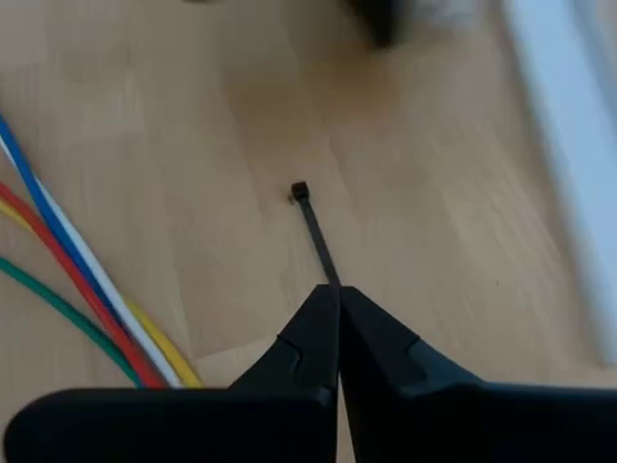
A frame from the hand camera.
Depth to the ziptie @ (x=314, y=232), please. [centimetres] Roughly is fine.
20 centimetres
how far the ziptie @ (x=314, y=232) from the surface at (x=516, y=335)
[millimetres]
103 millimetres
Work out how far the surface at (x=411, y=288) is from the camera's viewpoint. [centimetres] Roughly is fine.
20 centimetres
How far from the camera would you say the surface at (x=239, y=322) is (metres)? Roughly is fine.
0.18 metres
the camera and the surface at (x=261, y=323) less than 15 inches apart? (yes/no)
Yes
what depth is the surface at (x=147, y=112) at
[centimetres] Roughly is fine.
22 centimetres
